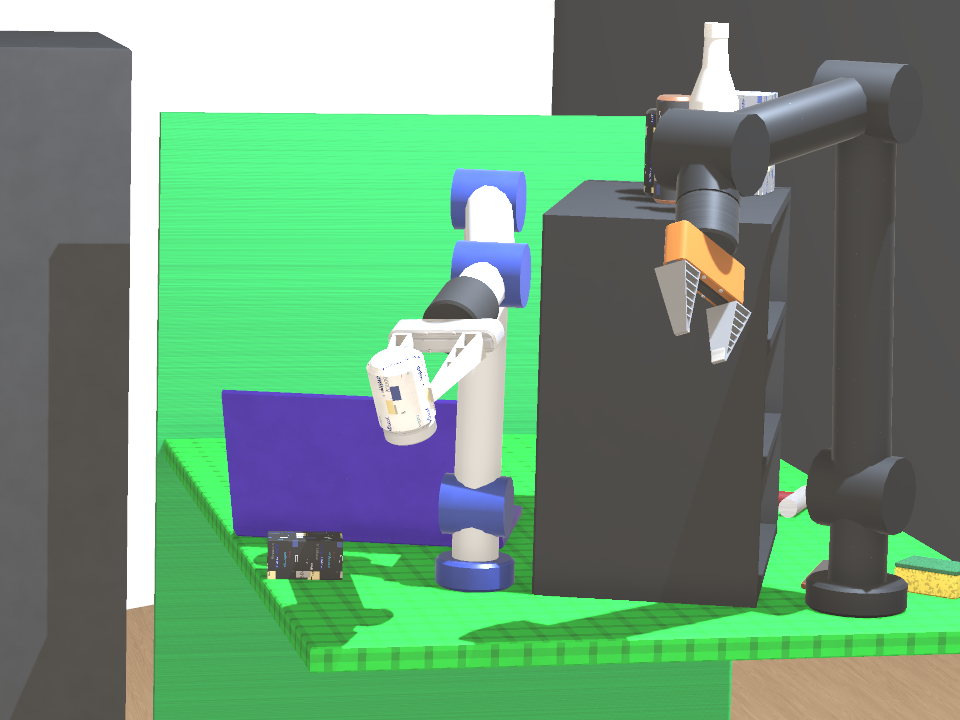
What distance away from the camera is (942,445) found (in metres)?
7.768

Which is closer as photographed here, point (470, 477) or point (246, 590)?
point (470, 477)

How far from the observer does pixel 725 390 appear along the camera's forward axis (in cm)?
388.0

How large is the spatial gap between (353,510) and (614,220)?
1.942ft

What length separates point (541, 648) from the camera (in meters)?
3.718

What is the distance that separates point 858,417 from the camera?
385.6 centimetres

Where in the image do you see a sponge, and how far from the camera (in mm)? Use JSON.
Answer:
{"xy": [930, 576], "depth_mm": 3999}

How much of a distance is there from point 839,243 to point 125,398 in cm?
167.1

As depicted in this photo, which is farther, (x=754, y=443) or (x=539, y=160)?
(x=539, y=160)

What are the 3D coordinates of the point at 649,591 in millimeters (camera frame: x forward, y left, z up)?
(3929, -206, -281)

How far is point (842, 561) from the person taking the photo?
3.895 metres

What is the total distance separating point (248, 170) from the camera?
4913 mm

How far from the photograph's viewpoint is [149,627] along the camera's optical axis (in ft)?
24.726

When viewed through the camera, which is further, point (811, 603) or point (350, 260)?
point (350, 260)

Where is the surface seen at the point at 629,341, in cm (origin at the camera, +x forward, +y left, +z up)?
(388.8, -18.0, 2.2)

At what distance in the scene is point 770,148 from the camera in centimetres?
366.5

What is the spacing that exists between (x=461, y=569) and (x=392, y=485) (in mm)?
259

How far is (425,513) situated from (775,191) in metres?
0.623

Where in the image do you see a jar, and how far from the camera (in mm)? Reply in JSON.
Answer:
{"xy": [402, 395], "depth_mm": 3481}
